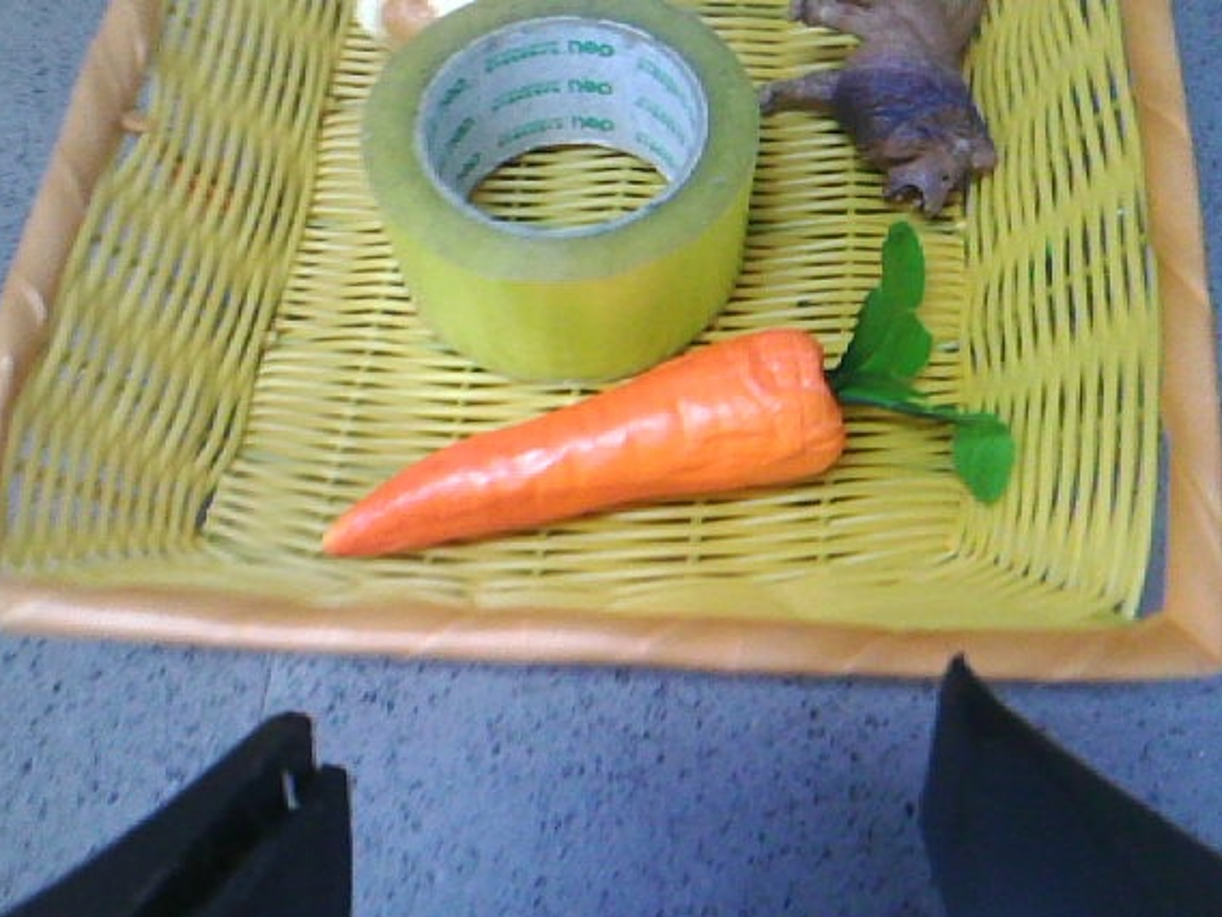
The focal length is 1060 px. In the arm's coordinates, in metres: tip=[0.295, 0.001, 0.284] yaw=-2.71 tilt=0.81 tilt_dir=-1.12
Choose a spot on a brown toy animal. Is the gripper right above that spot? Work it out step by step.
Brown toy animal: pixel (900, 97)
Spot straight below the gripper: (650, 910)
Offset right in the picture ≈ 0.084 m
Offset up in the picture ≈ 0.228 m
Picture right, in the arm's axes = (cos(yaw), sin(yaw)) = (cos(-2.71), sin(-2.71)) = (-0.908, -0.418)
Picture up, in the arm's axes = (-sin(yaw), cos(yaw)) = (0.418, -0.908)
Move = offset right × picture right + offset up × picture up = 0.084 × (-0.908, -0.418) + 0.228 × (0.418, -0.908) = (0.019, -0.242) m
Goal = tip + move = (0.295, 0.001) + (0.019, -0.242) = (0.314, -0.241) m
Length of the move = √(0.019² + (-0.242)²) = 0.243 m
Lined up (within 0.02 m)? 0.243 ≥ 0.02, so no
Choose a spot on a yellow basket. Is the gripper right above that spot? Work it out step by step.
Yellow basket: pixel (211, 364)
Spot straight below the gripper: (650, 910)
Offset right in the picture ≈ -0.121 m
Offset up in the picture ≈ 0.146 m
Picture right, in the arm's axes = (cos(yaw), sin(yaw)) = (cos(-2.71), sin(-2.71)) = (-0.908, -0.418)
Picture up, in the arm's axes = (-sin(yaw), cos(yaw)) = (0.418, -0.908)
Move = offset right × picture right + offset up × picture up = -0.121 × (-0.908, -0.418) + 0.146 × (0.418, -0.908) = (0.171, -0.082) m
Goal = tip + move = (0.295, 0.001) + (0.171, -0.082) = (0.466, -0.081) m
Length of the move = √(0.171² + (-0.082)²) = 0.190 m
Lined up (within 0.02 m)? 0.190 ≥ 0.02, so no
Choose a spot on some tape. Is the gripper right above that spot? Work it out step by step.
Tape: pixel (502, 80)
Spot straight below the gripper: (650, 910)
Offset right in the picture ≈ -0.037 m
Offset up in the picture ≈ 0.234 m
Picture right, in the arm's axes = (cos(yaw), sin(yaw)) = (cos(-2.71), sin(-2.71)) = (-0.908, -0.418)
Picture up, in the arm's axes = (-sin(yaw), cos(yaw)) = (0.418, -0.908)
Move = offset right × picture right + offset up × picture up = -0.037 × (-0.908, -0.418) + 0.234 × (0.418, -0.908) = (0.131, -0.197) m
Goal = tip + move = (0.295, 0.001) + (0.131, -0.197) = (0.426, -0.196) m
Length of the move = √(0.131² + (-0.197)²) = 0.237 m
Lined up (within 0.02 m)? 0.237 ≥ 0.02, so no
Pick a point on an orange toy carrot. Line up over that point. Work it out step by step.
Orange toy carrot: pixel (741, 410)
Spot straight below the gripper: (650, 910)
Offset right in the picture ≈ 0.028 m
Offset up in the picture ≈ 0.115 m
Picture right, in the arm's axes = (cos(yaw), sin(yaw)) = (cos(-2.71), sin(-2.71)) = (-0.908, -0.418)
Picture up, in the arm's axes = (-sin(yaw), cos(yaw)) = (0.418, -0.908)
Move = offset right × picture right + offset up × picture up = 0.028 × (-0.908, -0.418) + 0.115 × (0.418, -0.908) = (0.023, -0.116) m
Goal = tip + move = (0.295, 0.001) + (0.023, -0.116) = (0.318, -0.115) m
Length of the move = √(0.023² + (-0.116)²) = 0.118 m
Lined up already (within 0.02 m)? 0.118 ≥ 0.02, so no
